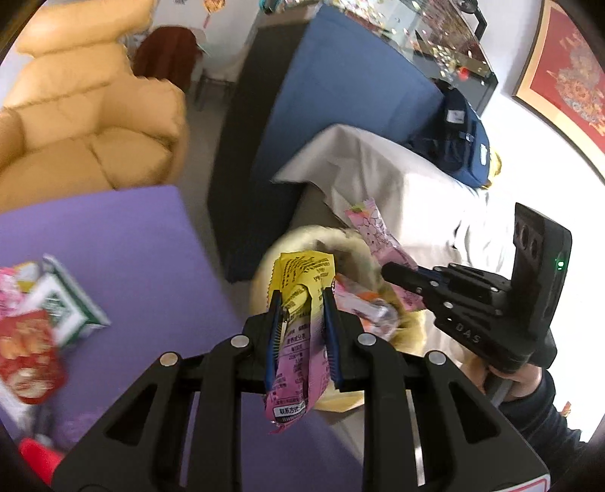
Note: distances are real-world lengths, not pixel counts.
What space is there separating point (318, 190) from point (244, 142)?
253mm

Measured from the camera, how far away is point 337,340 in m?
0.080

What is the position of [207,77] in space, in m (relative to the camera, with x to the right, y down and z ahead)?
(-1.113, -1.960, 2.100)

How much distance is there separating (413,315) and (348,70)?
0.521 metres

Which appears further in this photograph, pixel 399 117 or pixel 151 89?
pixel 399 117

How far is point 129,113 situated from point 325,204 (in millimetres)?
560

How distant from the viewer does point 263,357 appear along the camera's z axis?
0.072m

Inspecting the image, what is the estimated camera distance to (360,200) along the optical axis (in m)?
0.461

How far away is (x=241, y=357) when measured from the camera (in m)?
0.070

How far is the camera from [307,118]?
1.617 ft

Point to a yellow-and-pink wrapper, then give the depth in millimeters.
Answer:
[299, 303], 108 millimeters

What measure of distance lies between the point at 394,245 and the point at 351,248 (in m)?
0.180

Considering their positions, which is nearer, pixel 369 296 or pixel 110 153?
pixel 369 296

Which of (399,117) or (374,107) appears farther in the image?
(399,117)

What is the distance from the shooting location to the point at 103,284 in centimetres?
17.6

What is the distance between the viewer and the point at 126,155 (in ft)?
1.243

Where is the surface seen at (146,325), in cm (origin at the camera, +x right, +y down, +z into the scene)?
(-14.7, 8.0, 17.5)

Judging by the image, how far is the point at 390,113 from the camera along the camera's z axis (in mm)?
571

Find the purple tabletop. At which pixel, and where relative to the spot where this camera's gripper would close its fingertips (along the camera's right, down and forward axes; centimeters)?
(125,242), offset (-21.1, -3.3, 9.2)
